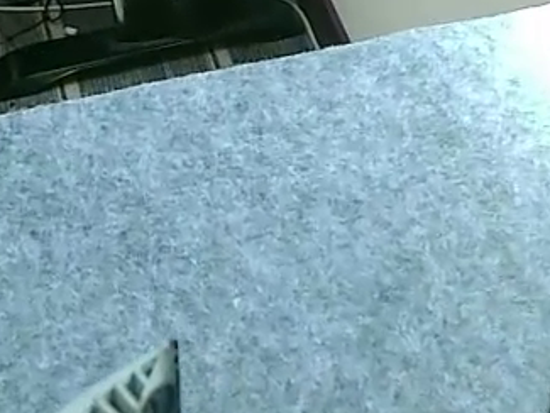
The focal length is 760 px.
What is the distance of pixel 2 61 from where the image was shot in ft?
3.789

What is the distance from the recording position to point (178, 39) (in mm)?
1231

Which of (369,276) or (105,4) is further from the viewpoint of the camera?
(105,4)

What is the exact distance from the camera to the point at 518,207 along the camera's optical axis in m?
0.292

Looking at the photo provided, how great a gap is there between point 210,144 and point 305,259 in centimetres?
6.1

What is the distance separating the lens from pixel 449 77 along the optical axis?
1.064 ft

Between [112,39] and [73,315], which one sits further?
[112,39]

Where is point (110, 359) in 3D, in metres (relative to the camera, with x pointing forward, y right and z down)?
(0.250, -0.054, 0.051)

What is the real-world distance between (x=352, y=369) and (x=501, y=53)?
16.0 cm

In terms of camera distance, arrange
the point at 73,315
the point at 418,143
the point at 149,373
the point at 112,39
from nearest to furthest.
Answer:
the point at 149,373, the point at 73,315, the point at 418,143, the point at 112,39

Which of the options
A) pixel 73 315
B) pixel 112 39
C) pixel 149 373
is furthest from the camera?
pixel 112 39

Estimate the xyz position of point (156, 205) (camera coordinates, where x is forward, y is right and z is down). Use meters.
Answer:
(0.282, -0.044, 0.000)

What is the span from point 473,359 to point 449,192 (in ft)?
0.223

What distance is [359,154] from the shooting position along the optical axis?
0.301 meters

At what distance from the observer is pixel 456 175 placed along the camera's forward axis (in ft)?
0.982

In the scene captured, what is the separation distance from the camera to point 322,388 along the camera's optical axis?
0.822 ft

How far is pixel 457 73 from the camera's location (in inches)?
12.82

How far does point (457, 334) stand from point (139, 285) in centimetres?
11.1

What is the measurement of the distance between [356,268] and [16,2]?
1.121 m

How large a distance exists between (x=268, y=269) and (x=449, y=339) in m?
0.067

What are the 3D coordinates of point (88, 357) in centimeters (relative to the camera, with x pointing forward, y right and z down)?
(25.0, -6.2, 5.0)

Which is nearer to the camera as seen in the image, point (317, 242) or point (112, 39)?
point (317, 242)

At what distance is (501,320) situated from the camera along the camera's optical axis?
265 mm
